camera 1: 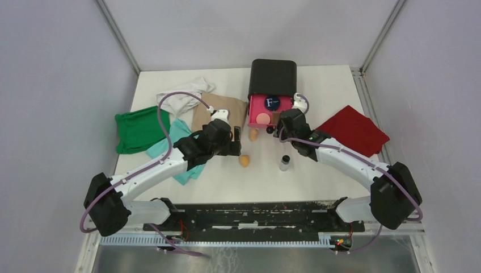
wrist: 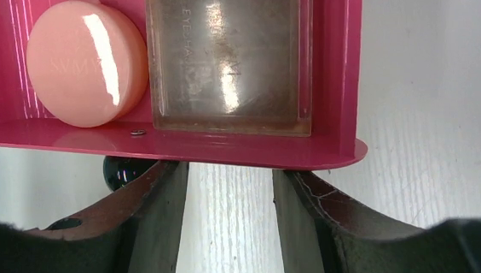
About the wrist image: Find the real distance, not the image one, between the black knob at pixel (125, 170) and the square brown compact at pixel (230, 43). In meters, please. 0.104 m
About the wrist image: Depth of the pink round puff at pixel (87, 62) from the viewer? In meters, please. 0.148 m
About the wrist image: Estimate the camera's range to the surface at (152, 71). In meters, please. 0.148 m
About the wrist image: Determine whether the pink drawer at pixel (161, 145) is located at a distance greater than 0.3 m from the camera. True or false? false
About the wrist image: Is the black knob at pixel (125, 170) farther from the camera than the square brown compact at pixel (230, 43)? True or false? true
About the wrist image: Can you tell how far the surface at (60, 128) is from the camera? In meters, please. 0.165 m
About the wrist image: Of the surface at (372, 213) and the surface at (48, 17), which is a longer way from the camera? the surface at (48, 17)
